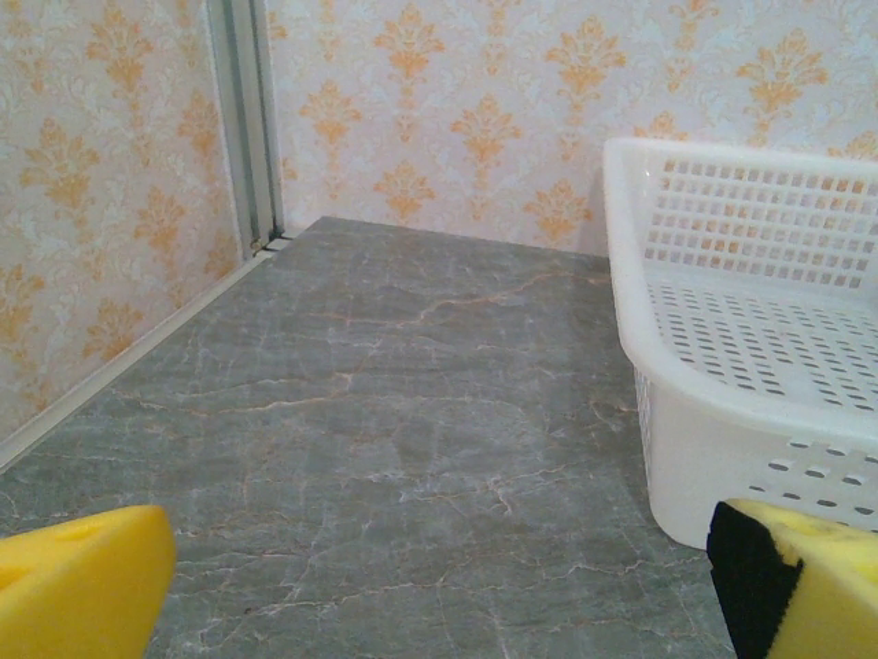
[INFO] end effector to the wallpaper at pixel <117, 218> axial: 0.31 meters.
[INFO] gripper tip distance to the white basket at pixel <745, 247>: 0.43 meters.
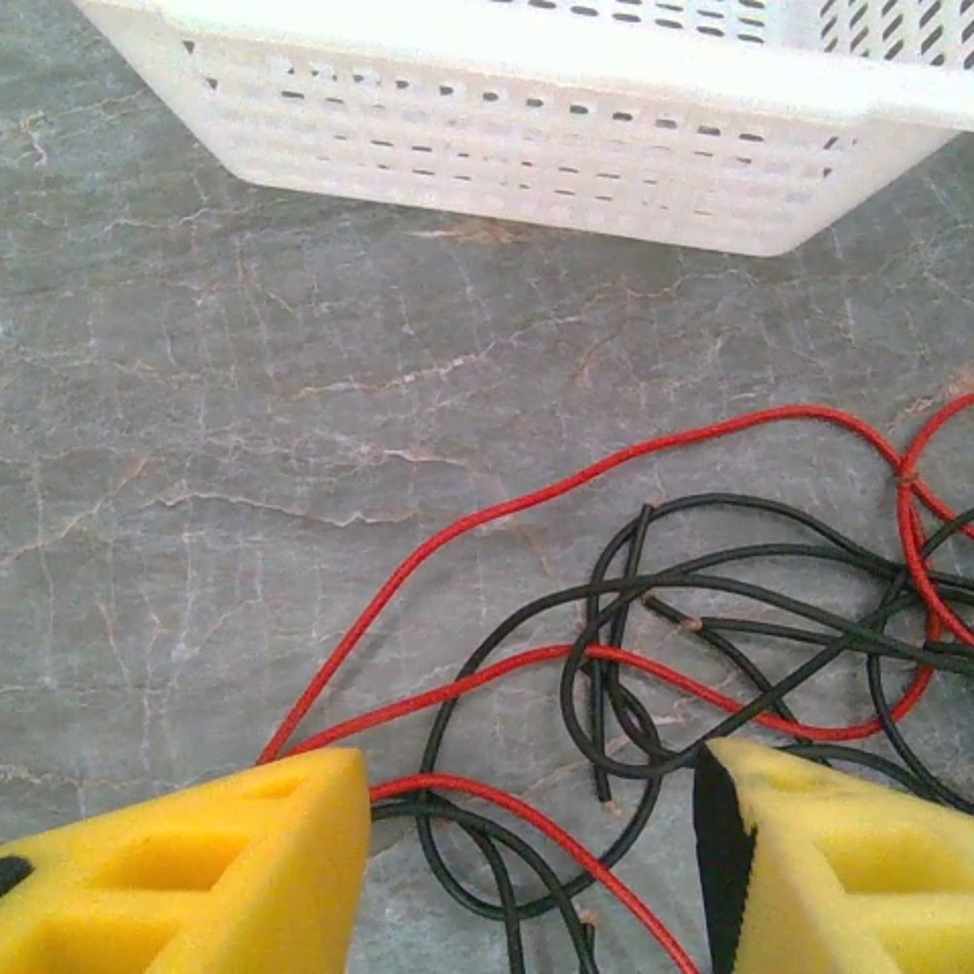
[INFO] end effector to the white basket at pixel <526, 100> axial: 0.14 meters.
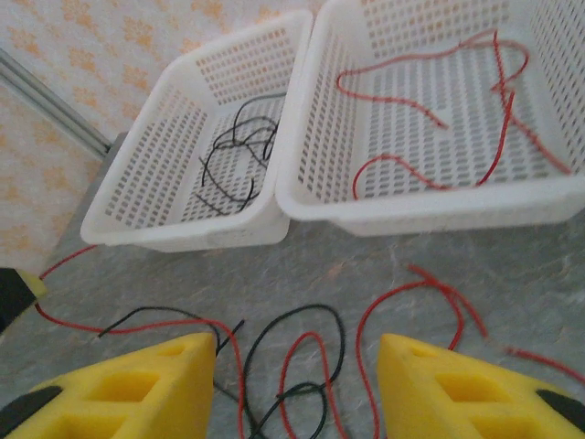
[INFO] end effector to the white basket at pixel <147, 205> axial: 0.38 meters.
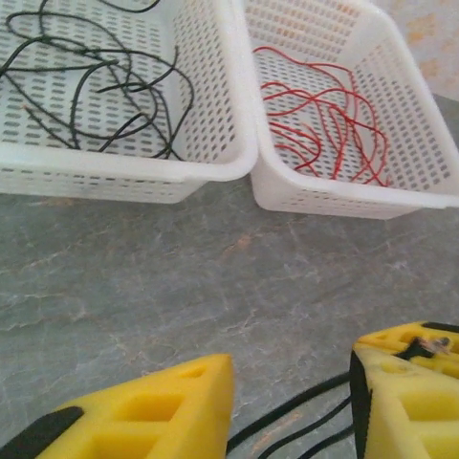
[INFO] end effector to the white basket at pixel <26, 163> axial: 0.14 meters.
